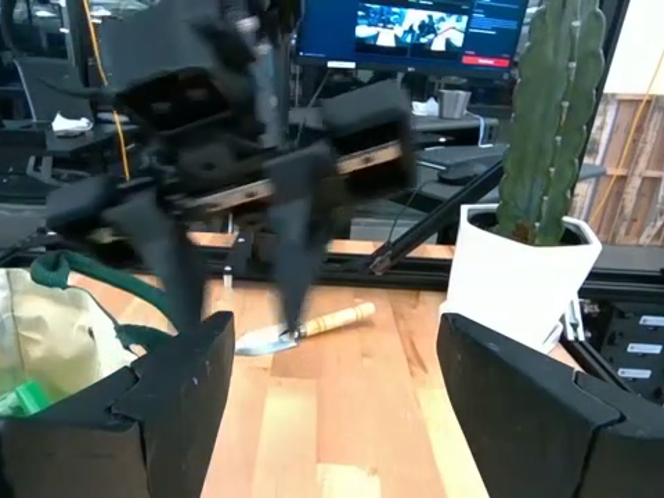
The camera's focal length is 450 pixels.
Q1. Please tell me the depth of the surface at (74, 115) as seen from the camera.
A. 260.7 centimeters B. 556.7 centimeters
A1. A.

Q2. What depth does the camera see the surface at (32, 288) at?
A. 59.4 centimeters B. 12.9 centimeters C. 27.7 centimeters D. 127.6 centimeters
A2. C.

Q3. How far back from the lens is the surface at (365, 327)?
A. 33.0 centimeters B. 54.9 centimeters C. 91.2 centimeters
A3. B.

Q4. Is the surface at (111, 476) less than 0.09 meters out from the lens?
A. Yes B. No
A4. A.

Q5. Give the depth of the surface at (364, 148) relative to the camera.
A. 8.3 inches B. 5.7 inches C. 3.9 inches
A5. A.

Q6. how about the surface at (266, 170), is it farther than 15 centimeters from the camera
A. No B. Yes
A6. B.

